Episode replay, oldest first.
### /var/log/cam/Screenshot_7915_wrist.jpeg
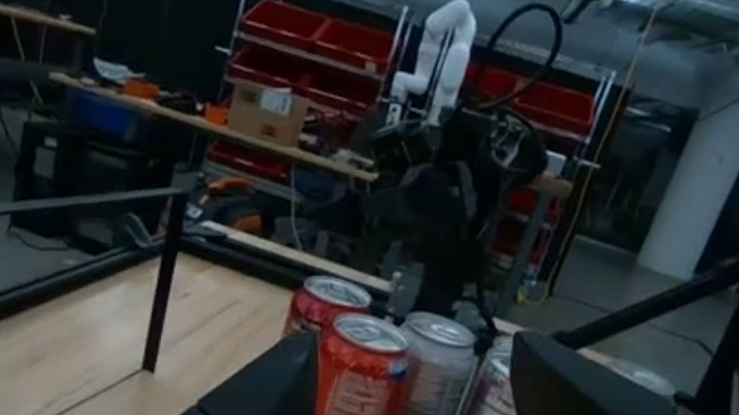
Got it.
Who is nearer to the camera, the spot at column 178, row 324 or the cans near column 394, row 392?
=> The cans near column 394, row 392.
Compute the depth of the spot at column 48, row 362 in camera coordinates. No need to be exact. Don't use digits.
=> Forty-seven centimetres.
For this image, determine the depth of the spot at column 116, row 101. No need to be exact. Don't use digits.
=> Two hundred eighty-five centimetres.
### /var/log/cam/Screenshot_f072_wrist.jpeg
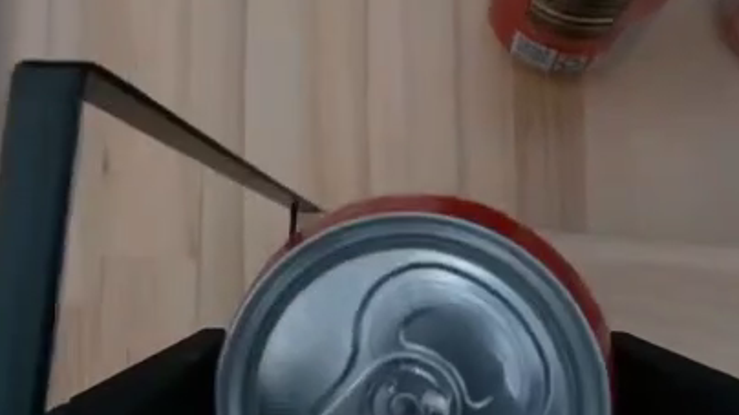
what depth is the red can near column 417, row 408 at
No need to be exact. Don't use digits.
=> Eight centimetres.
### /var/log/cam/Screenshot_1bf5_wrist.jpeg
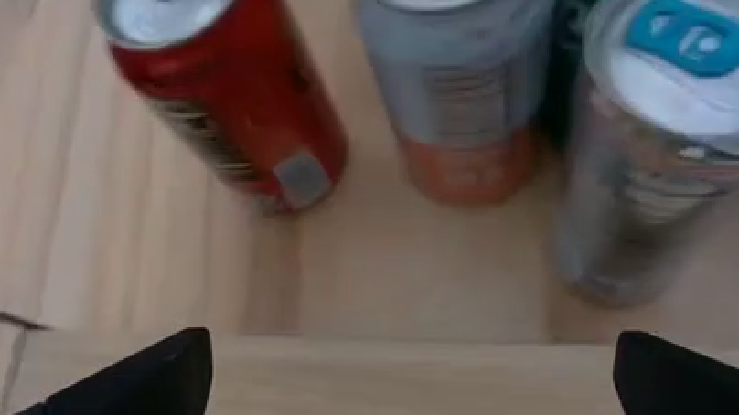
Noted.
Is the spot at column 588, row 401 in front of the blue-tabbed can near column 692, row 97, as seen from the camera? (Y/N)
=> N.
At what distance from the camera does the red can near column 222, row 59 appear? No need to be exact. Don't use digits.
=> Twenty centimetres.
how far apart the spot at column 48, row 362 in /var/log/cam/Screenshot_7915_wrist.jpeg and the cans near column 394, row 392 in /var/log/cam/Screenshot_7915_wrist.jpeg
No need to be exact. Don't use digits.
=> Twenty-nine centimetres.
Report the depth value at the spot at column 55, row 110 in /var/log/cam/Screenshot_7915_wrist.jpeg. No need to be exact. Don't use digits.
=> Three hundred sixty-three centimetres.
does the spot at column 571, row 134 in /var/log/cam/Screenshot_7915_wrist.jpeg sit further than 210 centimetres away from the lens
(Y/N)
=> Y.
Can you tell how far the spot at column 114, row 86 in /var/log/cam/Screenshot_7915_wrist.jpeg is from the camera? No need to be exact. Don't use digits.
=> Three hundred one centimetres.
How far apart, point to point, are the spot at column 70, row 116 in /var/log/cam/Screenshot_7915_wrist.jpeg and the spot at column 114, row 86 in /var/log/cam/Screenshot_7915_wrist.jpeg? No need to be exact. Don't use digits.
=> Twenty-seven centimetres.
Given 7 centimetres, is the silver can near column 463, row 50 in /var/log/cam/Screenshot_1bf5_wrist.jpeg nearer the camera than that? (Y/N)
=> N.
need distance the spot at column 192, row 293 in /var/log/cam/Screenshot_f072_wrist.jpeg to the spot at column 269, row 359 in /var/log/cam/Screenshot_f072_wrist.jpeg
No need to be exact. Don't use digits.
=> Eighteen centimetres.
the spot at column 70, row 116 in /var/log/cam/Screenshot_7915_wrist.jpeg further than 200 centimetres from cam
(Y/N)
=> Y.
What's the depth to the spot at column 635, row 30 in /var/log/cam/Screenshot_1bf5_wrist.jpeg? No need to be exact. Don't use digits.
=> Fourteen centimetres.
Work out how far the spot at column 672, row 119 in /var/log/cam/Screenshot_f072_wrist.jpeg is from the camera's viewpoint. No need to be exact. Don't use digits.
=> Twenty-four centimetres.
